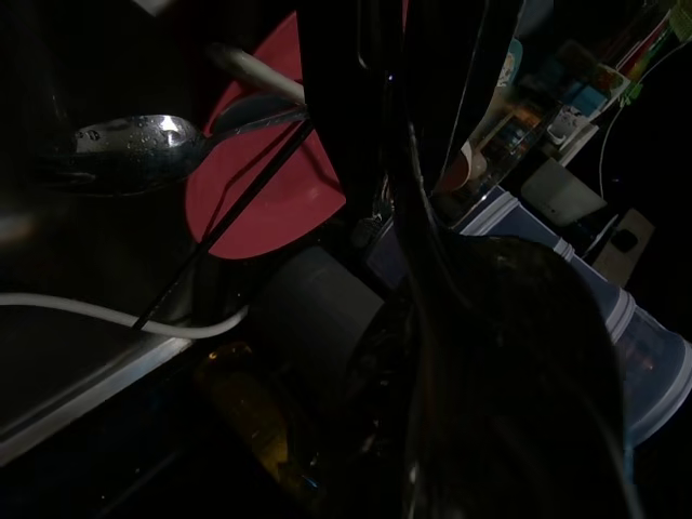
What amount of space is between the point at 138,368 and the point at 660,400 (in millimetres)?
558

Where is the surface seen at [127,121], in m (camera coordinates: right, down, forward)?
(-0.091, -0.061, 0.177)

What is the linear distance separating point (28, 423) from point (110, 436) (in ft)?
0.292

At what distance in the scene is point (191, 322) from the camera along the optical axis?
43.2 cm

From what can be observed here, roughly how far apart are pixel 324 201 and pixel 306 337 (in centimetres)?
13.6

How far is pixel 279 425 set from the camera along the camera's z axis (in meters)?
0.486

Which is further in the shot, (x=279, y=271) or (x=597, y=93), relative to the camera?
(x=597, y=93)

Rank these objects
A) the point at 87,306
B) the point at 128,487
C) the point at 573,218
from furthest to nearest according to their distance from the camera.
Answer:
1. the point at 573,218
2. the point at 128,487
3. the point at 87,306

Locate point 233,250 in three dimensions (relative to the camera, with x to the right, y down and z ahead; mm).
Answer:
(-77, -11, 294)

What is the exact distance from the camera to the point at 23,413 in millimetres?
356

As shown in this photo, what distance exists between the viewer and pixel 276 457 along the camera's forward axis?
459mm

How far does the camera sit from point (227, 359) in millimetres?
488

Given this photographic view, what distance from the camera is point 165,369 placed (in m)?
0.437

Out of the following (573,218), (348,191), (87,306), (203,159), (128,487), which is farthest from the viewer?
(573,218)

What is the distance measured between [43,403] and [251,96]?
1.099 ft

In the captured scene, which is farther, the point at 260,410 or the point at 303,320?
the point at 260,410

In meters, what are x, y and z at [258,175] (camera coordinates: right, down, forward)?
(-0.051, -0.055, 0.256)

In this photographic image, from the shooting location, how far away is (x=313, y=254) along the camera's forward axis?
0.450 m

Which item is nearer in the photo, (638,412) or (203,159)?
(203,159)

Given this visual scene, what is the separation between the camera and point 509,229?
59.9 cm

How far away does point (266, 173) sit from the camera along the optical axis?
0.833 ft

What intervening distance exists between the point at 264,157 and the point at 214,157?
1.67 inches
